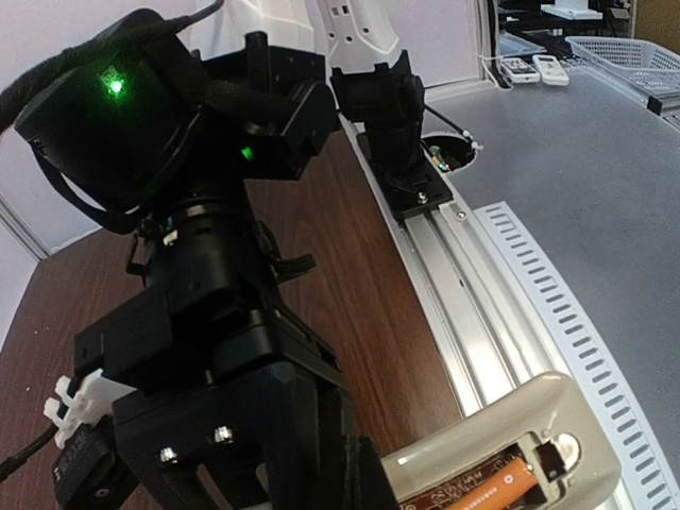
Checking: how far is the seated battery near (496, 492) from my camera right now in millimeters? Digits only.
76
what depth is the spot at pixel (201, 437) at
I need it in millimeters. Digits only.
82
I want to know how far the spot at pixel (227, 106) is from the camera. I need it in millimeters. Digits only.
136
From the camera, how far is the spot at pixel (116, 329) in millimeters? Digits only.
82
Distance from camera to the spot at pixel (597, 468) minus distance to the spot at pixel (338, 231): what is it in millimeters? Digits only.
-313
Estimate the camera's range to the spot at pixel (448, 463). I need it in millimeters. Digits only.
86
